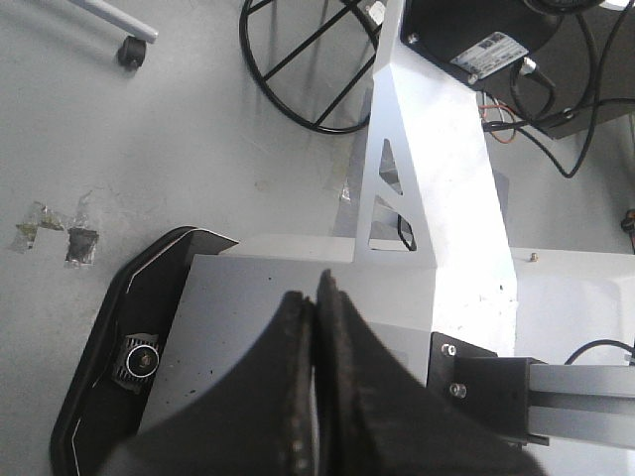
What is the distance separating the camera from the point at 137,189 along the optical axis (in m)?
1.009

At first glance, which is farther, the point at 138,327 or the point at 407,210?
the point at 138,327

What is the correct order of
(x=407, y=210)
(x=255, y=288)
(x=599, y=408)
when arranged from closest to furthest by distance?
(x=599, y=408), (x=407, y=210), (x=255, y=288)

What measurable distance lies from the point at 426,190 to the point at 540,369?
203 mm

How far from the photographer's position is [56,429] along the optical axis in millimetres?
834

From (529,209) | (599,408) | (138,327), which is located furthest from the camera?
(529,209)

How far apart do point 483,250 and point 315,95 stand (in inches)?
36.32

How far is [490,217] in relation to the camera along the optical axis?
0.511 meters

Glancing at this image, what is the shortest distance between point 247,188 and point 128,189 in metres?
0.273

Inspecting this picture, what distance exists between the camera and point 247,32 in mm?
1256

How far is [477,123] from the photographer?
1.520 feet

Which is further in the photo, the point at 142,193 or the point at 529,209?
the point at 529,209

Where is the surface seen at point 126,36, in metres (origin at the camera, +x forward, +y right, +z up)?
(1.075, -0.421, 0.394)

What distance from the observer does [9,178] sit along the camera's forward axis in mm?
883

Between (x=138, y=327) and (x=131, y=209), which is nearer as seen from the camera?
(x=138, y=327)

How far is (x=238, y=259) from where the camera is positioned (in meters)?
0.756

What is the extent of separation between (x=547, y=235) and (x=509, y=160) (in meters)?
0.319

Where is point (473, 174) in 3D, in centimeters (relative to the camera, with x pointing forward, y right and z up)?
(48.0, 15.3, 4.1)

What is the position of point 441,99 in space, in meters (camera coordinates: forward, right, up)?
(0.436, 0.110, 0.104)

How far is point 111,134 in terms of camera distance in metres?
1.007

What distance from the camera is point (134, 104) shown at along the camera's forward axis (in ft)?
3.448

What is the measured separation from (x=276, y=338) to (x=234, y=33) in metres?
1.262

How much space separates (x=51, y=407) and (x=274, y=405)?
952mm
